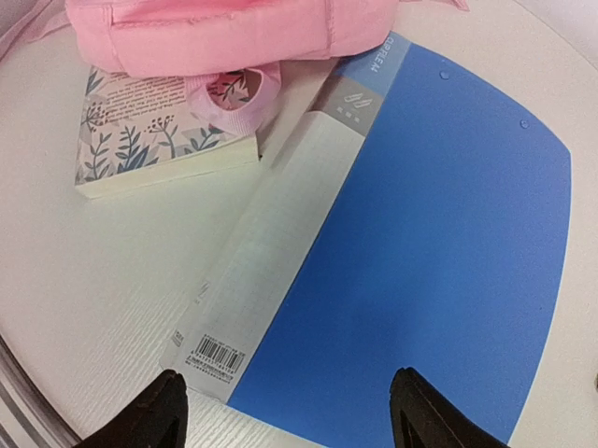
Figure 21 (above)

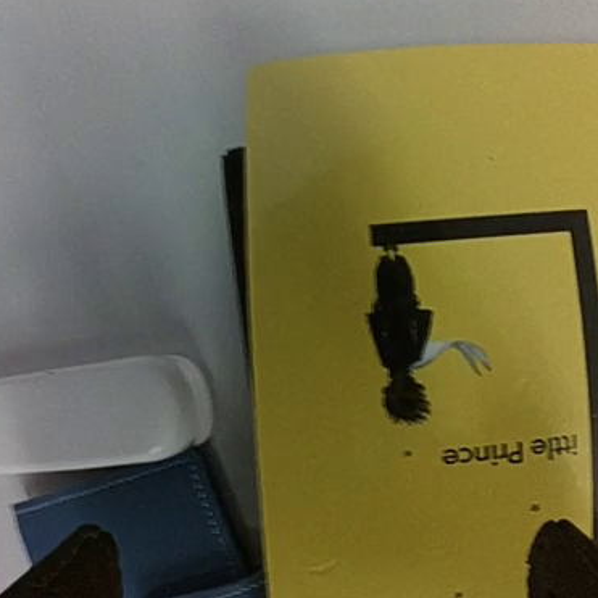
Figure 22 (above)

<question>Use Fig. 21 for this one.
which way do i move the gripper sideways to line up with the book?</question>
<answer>left</answer>
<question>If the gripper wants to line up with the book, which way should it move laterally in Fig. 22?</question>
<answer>right</answer>
